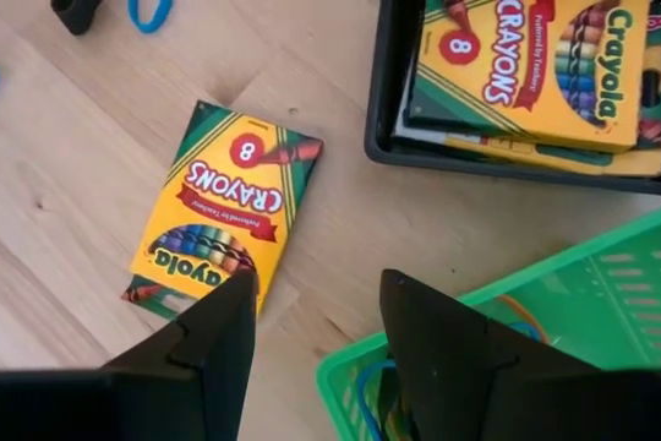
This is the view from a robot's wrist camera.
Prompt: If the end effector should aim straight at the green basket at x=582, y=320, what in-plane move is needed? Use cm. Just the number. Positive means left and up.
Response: (-13.1, -5.6)

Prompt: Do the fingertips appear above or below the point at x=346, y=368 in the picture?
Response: above

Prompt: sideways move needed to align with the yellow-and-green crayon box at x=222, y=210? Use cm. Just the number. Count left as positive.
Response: 4.3

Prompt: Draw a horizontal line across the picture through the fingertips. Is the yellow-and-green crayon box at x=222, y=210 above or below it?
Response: above

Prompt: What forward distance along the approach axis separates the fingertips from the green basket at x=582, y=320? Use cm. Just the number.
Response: 6.4

